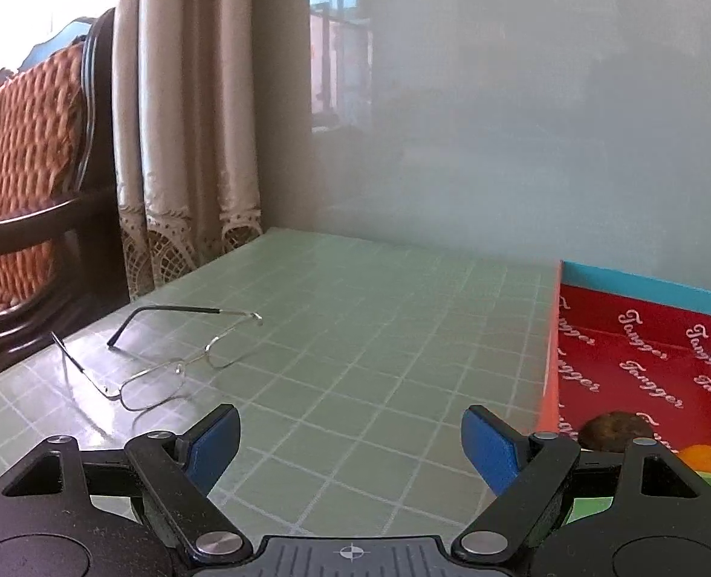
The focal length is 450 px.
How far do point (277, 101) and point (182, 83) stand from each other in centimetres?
14.0

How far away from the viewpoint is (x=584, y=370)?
29.6 centimetres

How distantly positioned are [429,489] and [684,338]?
277 mm

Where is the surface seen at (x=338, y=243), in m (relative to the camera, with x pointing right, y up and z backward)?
(-0.021, 0.055, -0.556)

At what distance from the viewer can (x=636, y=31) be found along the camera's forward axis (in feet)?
1.216

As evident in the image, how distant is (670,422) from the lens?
9.23 inches

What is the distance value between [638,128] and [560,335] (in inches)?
10.73

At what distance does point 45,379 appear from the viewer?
270 mm

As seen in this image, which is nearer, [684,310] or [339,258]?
[684,310]

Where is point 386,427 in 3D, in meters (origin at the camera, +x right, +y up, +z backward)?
(0.018, -0.079, -0.249)

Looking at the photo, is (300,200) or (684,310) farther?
(300,200)

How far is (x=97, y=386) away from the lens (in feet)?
0.875

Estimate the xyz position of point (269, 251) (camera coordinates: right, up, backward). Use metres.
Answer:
(-0.101, 0.044, -0.528)

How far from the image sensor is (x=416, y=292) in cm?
41.9

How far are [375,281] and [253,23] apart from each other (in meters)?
0.442

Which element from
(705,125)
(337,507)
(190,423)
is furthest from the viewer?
(705,125)

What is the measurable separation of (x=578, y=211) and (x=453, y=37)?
253mm

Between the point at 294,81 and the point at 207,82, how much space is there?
4.82 inches

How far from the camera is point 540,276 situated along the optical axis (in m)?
0.465

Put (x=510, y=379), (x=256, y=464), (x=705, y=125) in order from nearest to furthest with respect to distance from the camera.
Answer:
(x=256, y=464)
(x=510, y=379)
(x=705, y=125)

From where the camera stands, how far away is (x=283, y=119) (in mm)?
609

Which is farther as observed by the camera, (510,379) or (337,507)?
(510,379)

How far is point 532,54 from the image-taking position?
438 mm
